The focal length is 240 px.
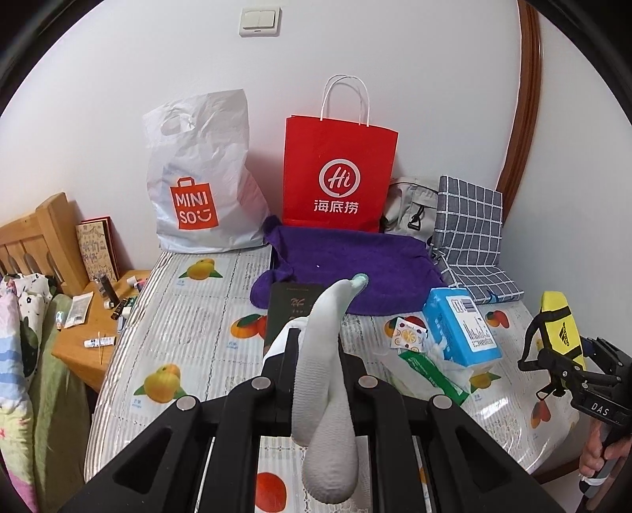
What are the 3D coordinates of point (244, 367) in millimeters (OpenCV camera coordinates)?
(-92, 129, 307)

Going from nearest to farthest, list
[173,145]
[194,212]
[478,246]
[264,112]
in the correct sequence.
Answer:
[173,145], [194,212], [264,112], [478,246]

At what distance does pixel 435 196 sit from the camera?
1.653 ft

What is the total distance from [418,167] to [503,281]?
0.382 metres

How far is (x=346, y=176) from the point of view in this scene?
46.3 cm

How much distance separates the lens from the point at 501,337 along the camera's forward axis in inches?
14.78

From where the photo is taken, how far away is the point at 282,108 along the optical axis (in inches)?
17.90

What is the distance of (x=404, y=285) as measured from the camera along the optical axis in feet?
1.519

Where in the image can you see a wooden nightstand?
[80,359]

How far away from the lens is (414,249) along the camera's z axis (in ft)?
1.699

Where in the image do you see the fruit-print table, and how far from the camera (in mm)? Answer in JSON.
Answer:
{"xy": [189, 315], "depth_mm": 360}

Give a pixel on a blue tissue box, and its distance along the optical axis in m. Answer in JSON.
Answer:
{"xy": [462, 327], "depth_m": 0.319}

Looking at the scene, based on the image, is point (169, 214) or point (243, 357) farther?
point (169, 214)

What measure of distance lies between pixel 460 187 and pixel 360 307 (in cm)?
37.5

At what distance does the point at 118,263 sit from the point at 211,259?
0.510 m

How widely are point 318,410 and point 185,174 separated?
0.407 metres

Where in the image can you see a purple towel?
(355,268)

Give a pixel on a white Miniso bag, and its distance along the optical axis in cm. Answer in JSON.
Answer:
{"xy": [201, 177], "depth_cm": 34.9}

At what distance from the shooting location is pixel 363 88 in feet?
1.426

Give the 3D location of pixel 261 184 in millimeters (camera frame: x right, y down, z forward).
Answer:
(-125, -224, 569)

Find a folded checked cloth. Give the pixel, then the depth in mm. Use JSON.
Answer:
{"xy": [469, 233], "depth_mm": 503}

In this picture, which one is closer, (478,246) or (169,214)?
(169,214)

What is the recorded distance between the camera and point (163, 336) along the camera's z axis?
12.60 inches
